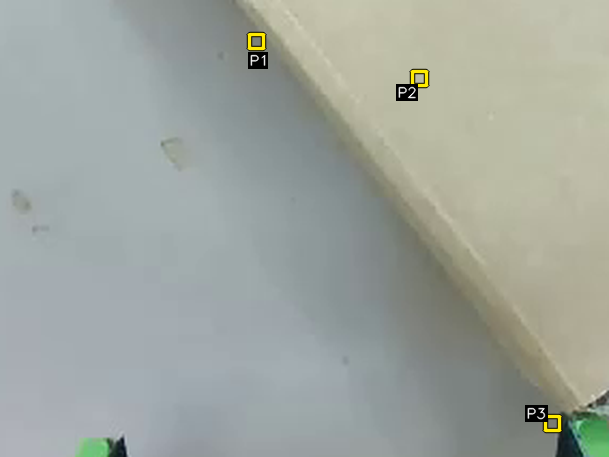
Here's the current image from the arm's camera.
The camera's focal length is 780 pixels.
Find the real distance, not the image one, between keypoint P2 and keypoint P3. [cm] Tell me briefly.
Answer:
About 14.1 centimetres apart.
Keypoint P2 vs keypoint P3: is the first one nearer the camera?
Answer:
yep
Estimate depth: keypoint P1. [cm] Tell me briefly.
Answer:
Around 25.6 centimetres.
